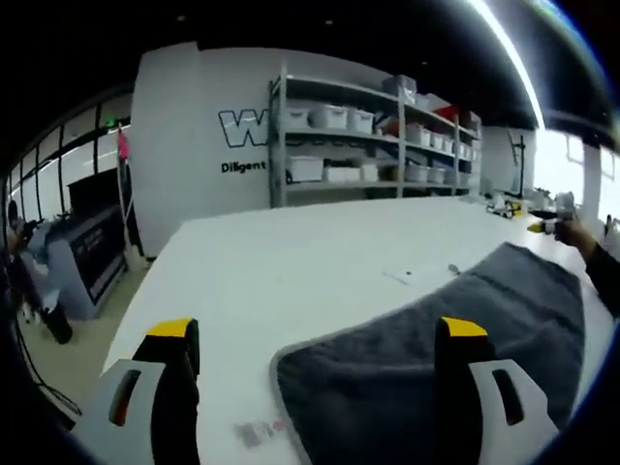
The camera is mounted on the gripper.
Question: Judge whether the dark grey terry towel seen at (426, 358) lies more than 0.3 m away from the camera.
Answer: no

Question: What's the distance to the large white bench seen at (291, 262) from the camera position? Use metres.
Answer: 0.386 m

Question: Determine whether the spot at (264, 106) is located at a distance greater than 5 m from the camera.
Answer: no

